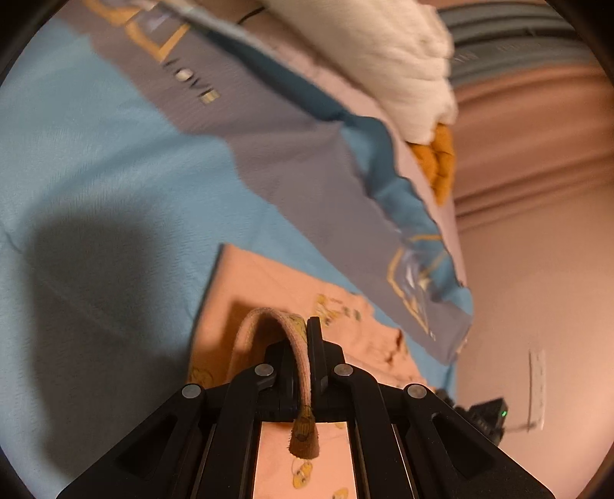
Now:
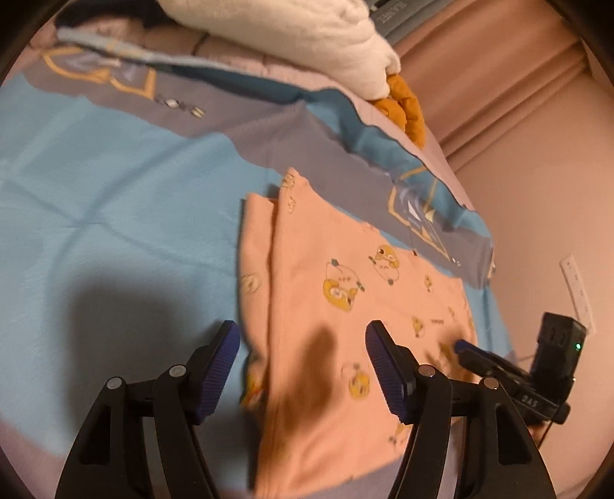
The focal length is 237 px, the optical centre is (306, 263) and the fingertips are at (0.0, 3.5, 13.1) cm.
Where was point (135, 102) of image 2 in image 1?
[139, 60]
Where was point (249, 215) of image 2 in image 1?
[224, 276]
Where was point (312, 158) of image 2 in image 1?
[325, 196]
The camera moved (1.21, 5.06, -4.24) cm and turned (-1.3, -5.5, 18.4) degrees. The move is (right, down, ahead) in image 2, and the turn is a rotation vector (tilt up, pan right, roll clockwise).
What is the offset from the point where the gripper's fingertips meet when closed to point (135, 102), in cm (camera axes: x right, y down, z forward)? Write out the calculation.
Same point in image 1: (139, 60)
Lens distortion: too large to triangulate
Depth by eye: about 14.5 cm
Right of the camera: about -16.9 cm
Down from the camera: about -15.9 cm
Offset = (right, down, depth) - fingertips = (-16.9, -15.9, 14.5) - (0.0, 3.5, 13.1) = (-16.9, -19.4, 1.4) cm
Between the fingers? no
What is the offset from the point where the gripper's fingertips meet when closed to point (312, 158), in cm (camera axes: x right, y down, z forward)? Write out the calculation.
Same point in image 1: (325, 196)
Lens distortion: too large to triangulate
Depth by eye: about 26.8 cm
Right of the camera: about 0.7 cm
Down from the camera: about -12.7 cm
Offset = (right, down, depth) - fingertips = (0.7, -12.7, 26.8) - (0.0, 3.5, 13.1) = (0.7, -16.2, 13.7) cm
Between the fingers? no
